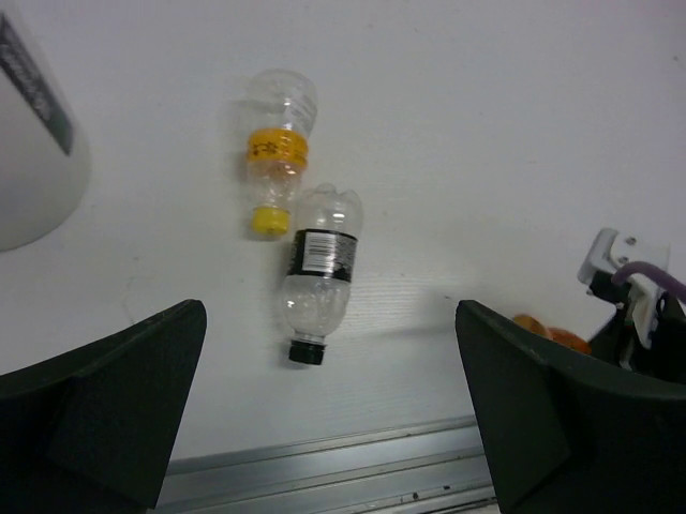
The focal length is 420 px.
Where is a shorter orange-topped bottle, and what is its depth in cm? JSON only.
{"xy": [282, 96], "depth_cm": 36.7}
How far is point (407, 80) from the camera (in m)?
0.481
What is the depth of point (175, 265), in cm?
36.8
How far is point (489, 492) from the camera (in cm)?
39.5
